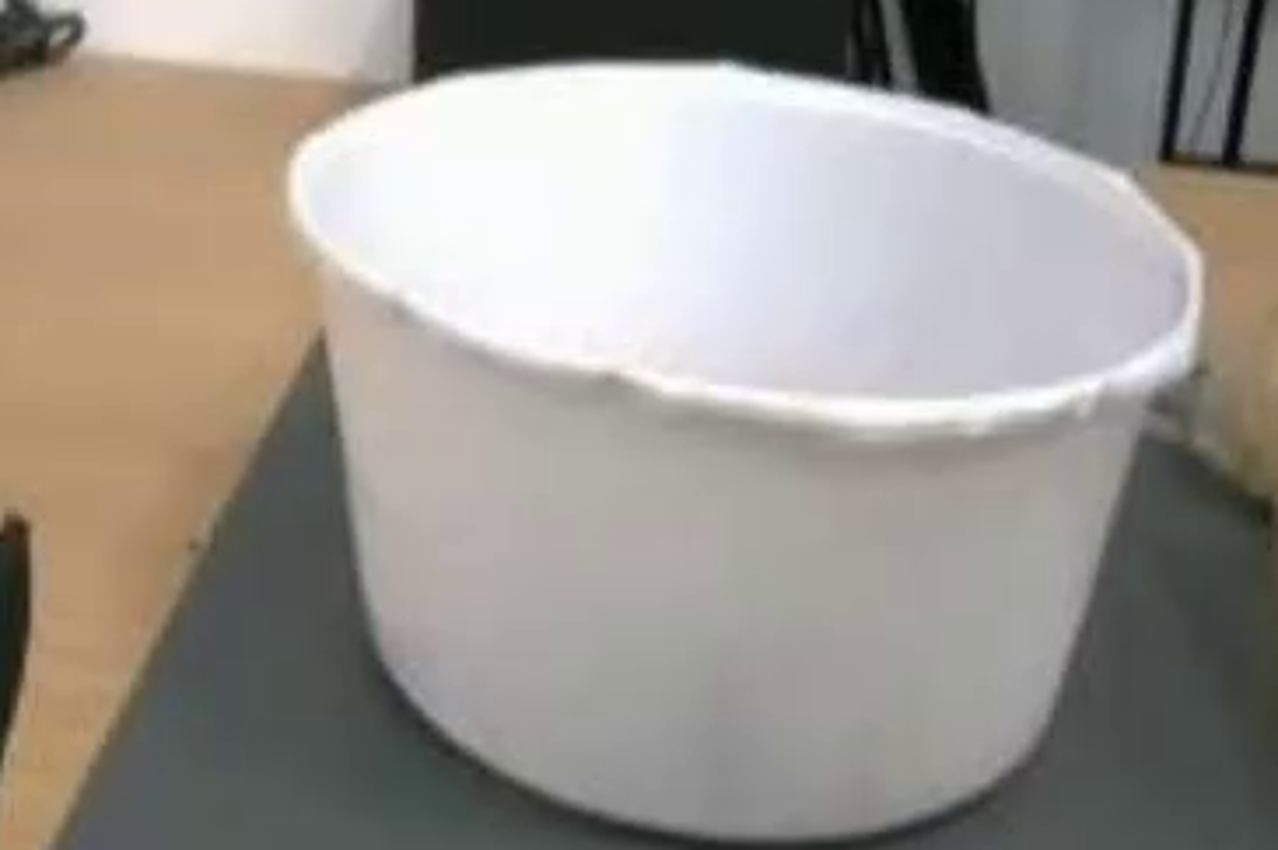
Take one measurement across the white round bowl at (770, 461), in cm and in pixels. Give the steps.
Actual span ≈ 17.7 cm
Edge pixels: (337, 389), (1107, 517)
Span in the image = √((1107 − 337)² + (517 − 389)²) = 781 px
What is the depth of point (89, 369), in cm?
59.9
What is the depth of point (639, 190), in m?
0.53
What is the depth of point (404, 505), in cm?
39.5
